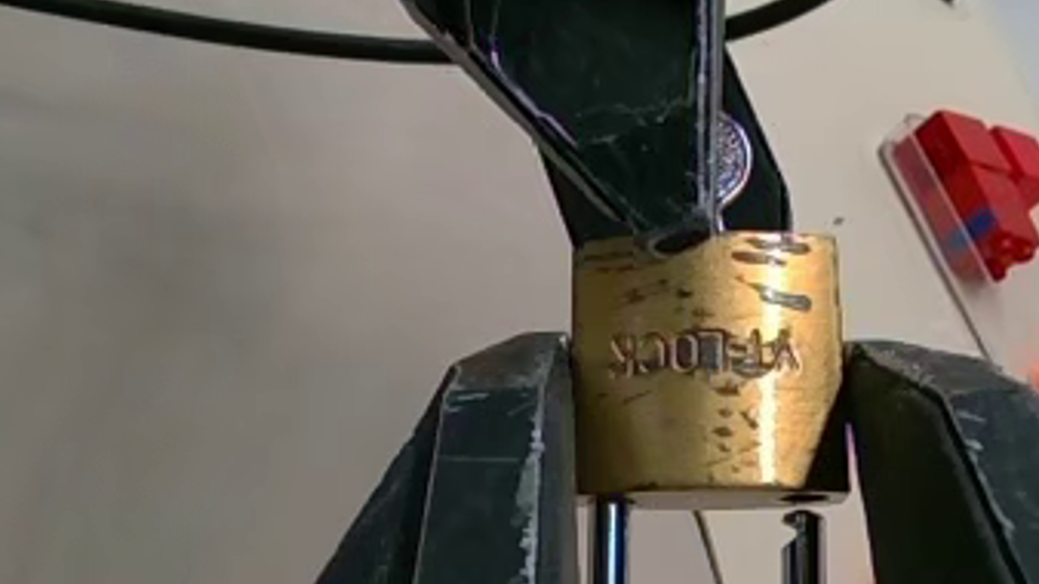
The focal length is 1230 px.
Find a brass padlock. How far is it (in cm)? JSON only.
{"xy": [705, 348], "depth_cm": 10.2}
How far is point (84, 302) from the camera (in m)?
0.25
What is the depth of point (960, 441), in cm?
7.9
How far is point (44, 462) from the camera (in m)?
0.23
